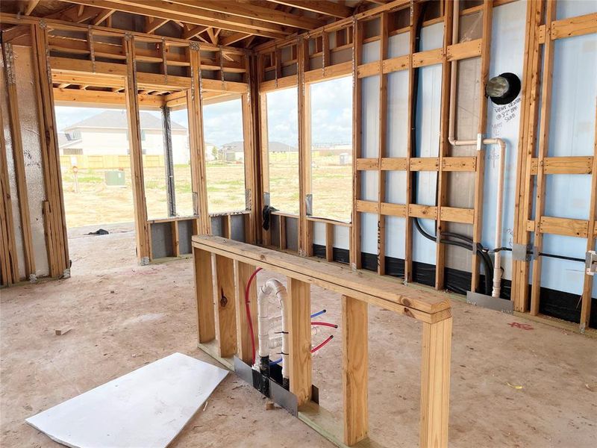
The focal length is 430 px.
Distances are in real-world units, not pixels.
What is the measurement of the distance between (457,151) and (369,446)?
10.9 ft

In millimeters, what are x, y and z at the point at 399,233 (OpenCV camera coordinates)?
(1252, 115, 5293)

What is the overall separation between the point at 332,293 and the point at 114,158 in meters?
13.5

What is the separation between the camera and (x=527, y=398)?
2672 mm

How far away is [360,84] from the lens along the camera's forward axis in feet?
18.0

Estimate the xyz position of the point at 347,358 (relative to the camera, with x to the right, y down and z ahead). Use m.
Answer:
(0.24, 0.66, 2.10)

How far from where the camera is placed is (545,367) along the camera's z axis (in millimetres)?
3064

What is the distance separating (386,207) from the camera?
5.26 metres

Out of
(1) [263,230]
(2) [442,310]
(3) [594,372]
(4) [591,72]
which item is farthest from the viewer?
(1) [263,230]

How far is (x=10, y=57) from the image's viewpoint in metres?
5.00

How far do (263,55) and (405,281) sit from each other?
434 cm

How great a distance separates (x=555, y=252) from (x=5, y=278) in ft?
19.8

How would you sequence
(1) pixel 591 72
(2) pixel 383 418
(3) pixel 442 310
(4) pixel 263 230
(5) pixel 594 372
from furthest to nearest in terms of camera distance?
(4) pixel 263 230 > (1) pixel 591 72 > (5) pixel 594 372 > (2) pixel 383 418 > (3) pixel 442 310

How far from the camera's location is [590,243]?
3570 mm

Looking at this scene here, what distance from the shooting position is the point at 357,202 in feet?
18.6

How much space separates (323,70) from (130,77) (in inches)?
105

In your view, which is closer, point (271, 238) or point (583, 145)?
point (583, 145)

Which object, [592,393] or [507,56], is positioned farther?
[507,56]

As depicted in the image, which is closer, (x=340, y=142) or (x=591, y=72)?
(x=591, y=72)

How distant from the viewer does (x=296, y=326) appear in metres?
2.36

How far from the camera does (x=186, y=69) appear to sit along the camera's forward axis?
6.54 metres

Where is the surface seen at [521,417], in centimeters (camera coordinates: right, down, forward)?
(129, 112, 247)

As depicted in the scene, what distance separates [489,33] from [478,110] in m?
0.72
